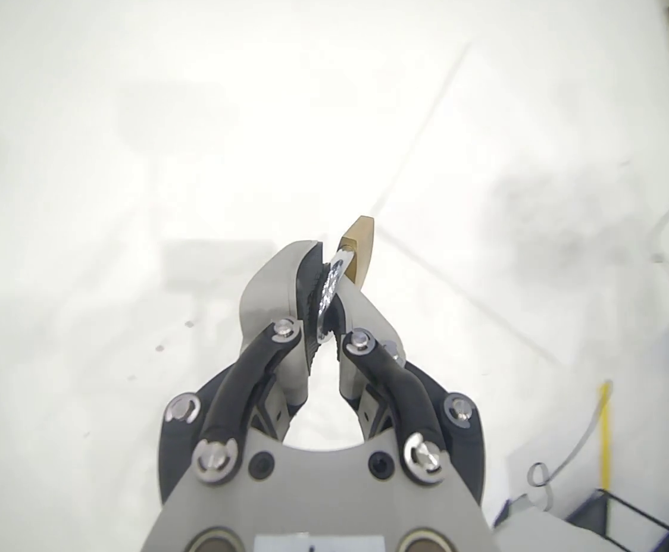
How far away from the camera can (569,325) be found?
324 mm

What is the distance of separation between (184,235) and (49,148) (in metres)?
0.091

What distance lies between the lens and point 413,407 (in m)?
0.072

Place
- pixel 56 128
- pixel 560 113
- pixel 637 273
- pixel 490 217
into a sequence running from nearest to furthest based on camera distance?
pixel 56 128 < pixel 490 217 < pixel 560 113 < pixel 637 273

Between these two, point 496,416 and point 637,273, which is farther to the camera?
point 637,273

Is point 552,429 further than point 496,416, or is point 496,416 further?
point 552,429

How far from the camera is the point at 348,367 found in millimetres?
87

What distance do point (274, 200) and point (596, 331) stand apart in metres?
0.416

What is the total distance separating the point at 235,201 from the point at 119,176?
71 mm

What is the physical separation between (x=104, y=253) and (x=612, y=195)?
1.712ft

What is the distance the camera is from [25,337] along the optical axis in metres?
0.158

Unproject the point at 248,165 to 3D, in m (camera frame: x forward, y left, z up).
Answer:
(0.193, 0.059, 0.076)

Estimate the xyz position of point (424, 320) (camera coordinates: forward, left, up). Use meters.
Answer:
(0.255, -0.080, -0.039)

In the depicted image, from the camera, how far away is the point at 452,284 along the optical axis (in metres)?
0.260

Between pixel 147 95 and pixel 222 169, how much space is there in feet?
0.207

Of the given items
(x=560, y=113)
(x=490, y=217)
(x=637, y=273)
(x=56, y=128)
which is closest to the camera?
(x=56, y=128)

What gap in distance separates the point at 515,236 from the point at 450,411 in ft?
0.858

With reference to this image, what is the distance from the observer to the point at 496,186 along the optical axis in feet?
0.870

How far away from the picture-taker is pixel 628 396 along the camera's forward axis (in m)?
0.402

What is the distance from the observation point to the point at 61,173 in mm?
157

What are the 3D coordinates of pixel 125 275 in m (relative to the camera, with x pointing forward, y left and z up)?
(0.174, 0.133, 0.000)

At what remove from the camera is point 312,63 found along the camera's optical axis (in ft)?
0.658

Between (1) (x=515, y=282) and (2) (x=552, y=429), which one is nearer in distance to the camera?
(1) (x=515, y=282)
